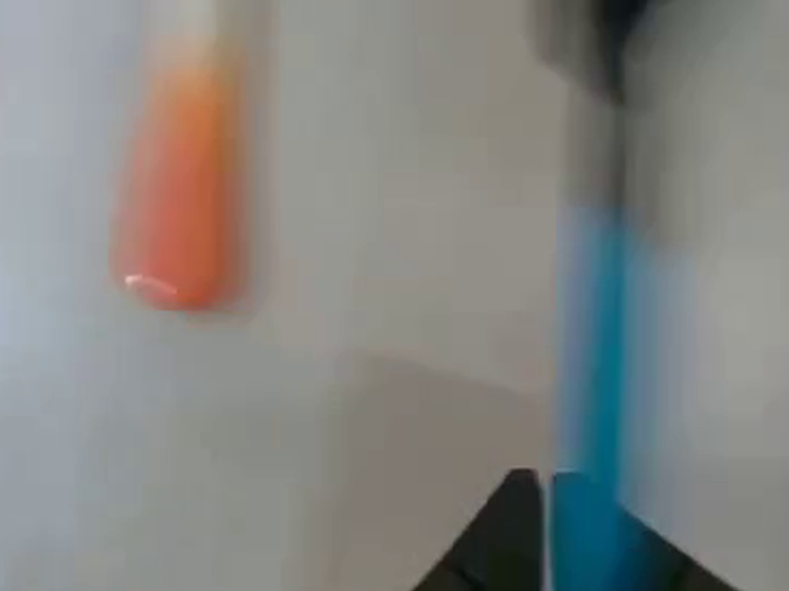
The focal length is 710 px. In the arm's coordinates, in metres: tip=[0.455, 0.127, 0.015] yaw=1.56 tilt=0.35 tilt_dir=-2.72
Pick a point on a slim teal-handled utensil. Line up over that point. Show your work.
Slim teal-handled utensil: pixel (589, 367)
Where the gripper would land: (560, 483)
Error right in the picture ≈ 0.005 m
Error up in the picture ≈ 0.021 m
Picture right, in the arm's axes = (cos(yaw), sin(yaw)) = (cos(1.56), sin(1.56)) = (0.011, 1.000)
Picture up, in the arm's axes = (-sin(yaw), cos(yaw)) = (-1.000, 0.011)
Move = error right × picture right + error up × picture up = 0.005 × (0.011, 1.000) + 0.021 × (-1.000, 0.011) = (-0.021, 0.005) m
Goal = tip + move = (0.455, 0.127) + (-0.021, 0.005) = (0.434, 0.132) m
Length of the move = √((-0.021)² + 0.005²) = 0.022 m
Lined up already (within 0.02 m)? 0.022 ≥ 0.02, so no
